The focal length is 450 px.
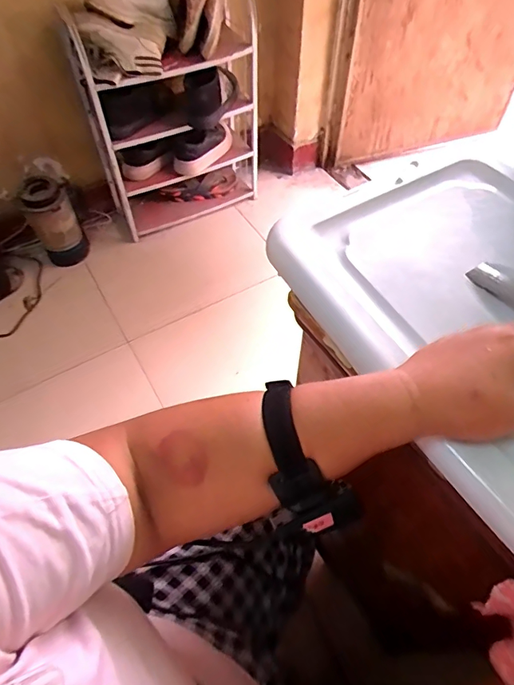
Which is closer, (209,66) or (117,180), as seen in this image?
(209,66)

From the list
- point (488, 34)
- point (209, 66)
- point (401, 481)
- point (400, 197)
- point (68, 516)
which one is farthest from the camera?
point (488, 34)

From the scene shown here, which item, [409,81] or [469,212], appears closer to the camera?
[469,212]

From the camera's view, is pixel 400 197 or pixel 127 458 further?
pixel 400 197

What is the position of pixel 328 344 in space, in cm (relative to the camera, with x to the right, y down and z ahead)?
(6.8, 0.2, 42.8)

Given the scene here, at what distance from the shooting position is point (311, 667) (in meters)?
0.82

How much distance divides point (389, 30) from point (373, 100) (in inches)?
9.22

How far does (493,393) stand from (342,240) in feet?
0.75

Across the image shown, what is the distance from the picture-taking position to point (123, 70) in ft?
3.76

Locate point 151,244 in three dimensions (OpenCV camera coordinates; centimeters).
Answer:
(-36.7, -33.9, 155.4)

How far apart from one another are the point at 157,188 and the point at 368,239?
3.683ft

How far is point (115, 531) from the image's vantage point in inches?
11.21

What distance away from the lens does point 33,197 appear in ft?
4.21

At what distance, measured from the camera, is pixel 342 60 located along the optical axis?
4.956ft

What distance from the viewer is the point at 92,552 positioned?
27.3cm

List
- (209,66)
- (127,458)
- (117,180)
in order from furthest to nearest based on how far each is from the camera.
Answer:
(117,180)
(209,66)
(127,458)

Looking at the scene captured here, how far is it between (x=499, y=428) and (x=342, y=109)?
160.0 cm

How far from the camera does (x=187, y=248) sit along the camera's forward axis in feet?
5.25

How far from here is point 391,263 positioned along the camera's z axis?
0.45 m

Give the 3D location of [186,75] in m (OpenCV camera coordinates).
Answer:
(-0.193, -0.728, 1.222)

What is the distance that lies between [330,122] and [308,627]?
1.59m

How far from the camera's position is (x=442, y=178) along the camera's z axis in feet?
1.70

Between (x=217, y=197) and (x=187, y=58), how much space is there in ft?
1.50
